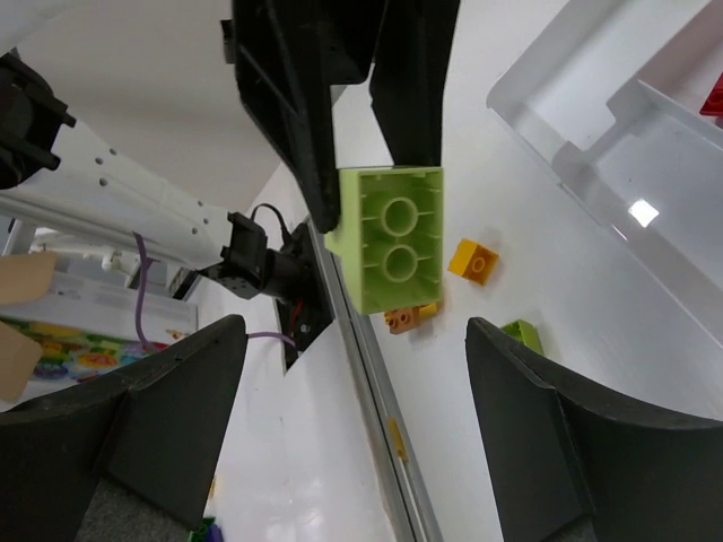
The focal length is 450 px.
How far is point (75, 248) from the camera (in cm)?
137.4
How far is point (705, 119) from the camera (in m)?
0.270
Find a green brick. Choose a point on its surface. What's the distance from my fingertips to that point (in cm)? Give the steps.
Where the fingertips would meet: pixel (354, 324), depth ≈ 14.9 cm
Green brick: pixel (385, 239), depth ≈ 15.0 cm
Forward = object depth − fingertip depth = 15.0 − 14.9 = 0.1 cm
Right of the fingertips ≈ 1.1 cm
Down from the fingertips ≈ -2.8 cm
Straight-line distance = √(forward² + right² + down²) = √(0.1² + 1.1² + (-2.8)²) = 3.0 cm
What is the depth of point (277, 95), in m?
0.158
